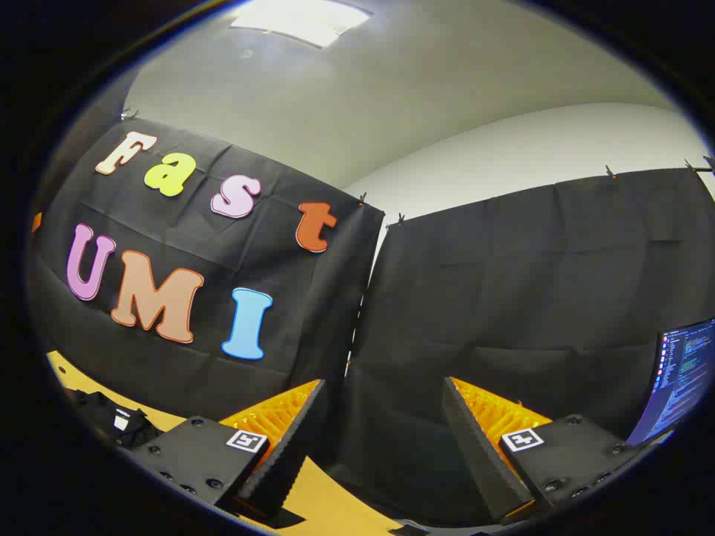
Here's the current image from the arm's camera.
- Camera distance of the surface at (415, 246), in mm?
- Around 1071 mm.
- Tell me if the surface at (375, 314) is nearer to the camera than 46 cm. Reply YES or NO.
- NO
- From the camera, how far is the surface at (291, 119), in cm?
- Maybe 151.5 cm.
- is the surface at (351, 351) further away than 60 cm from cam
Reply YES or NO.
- YES
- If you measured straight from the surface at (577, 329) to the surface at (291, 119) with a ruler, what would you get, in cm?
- The distance is about 212.1 cm.
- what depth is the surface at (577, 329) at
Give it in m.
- 0.404 m or so.
